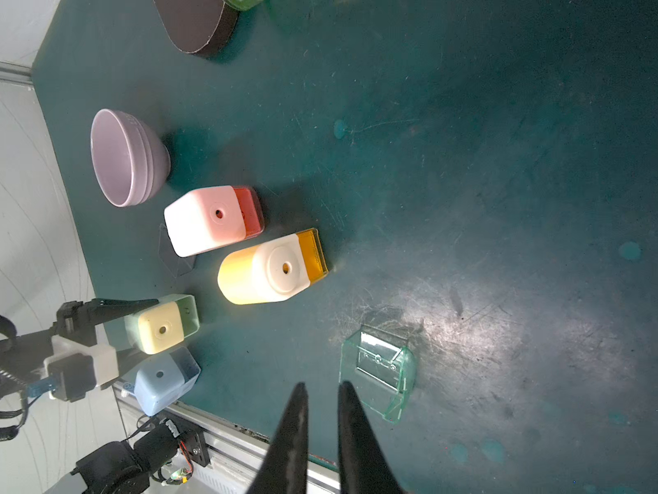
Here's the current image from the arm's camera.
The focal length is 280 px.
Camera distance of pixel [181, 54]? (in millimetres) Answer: Around 339 millimetres.
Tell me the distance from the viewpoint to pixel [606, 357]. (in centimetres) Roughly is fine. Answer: 18 centimetres from the camera.
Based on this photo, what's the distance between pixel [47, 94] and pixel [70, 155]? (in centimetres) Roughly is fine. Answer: roughly 15 centimetres
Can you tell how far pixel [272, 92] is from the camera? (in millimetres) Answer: Roughly 279 millimetres.
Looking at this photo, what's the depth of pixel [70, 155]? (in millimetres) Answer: It's 589 millimetres away.
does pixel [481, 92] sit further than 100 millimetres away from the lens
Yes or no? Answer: yes
